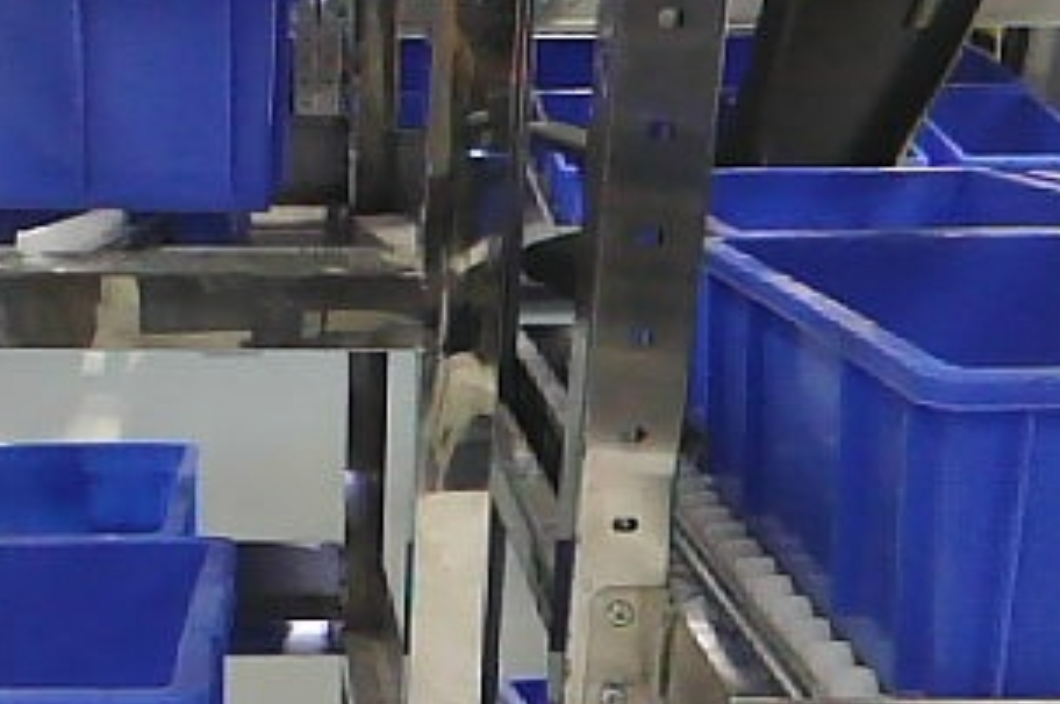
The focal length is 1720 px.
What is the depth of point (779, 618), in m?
0.951
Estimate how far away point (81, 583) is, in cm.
120.0
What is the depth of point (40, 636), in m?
1.200
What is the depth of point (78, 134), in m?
1.158
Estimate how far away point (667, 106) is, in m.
0.770
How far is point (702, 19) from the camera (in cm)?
76.0
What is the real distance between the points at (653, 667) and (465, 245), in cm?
25.7
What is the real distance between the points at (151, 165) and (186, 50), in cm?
7.9
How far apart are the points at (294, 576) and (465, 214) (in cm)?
92.6
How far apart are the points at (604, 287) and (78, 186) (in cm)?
49.0
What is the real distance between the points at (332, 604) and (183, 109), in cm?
62.9
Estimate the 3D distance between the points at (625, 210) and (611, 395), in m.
0.091
